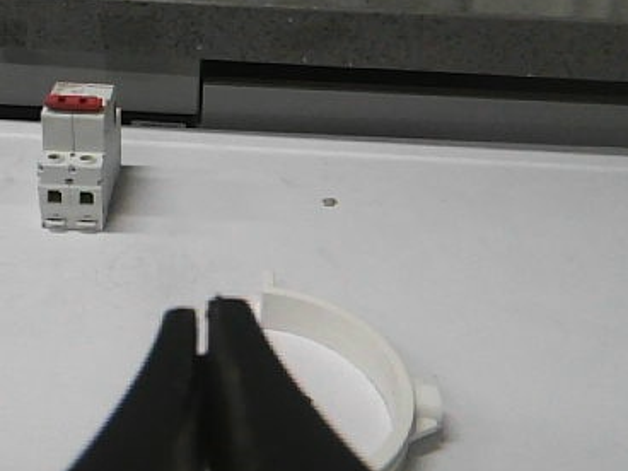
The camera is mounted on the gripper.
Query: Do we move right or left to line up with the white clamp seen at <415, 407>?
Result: right
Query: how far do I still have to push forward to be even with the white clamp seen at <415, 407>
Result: approximately 7.2 in
